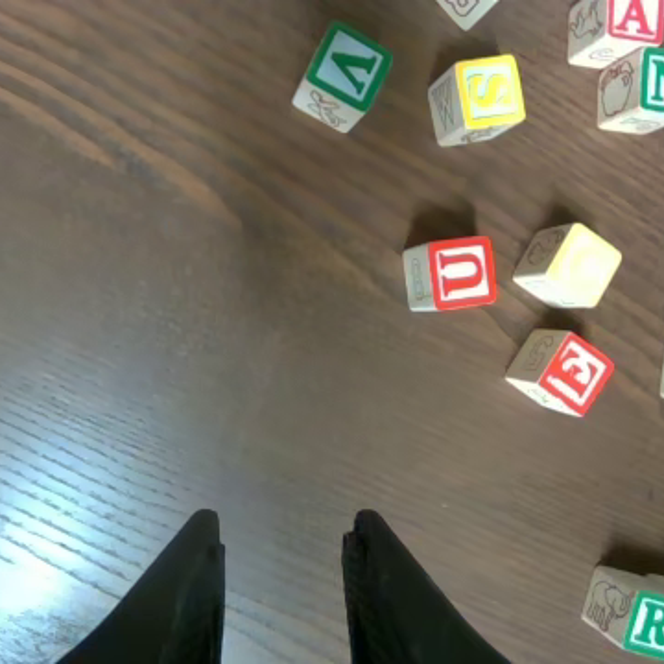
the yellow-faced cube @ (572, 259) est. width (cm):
4.0
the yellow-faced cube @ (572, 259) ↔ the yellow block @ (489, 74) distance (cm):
9.1
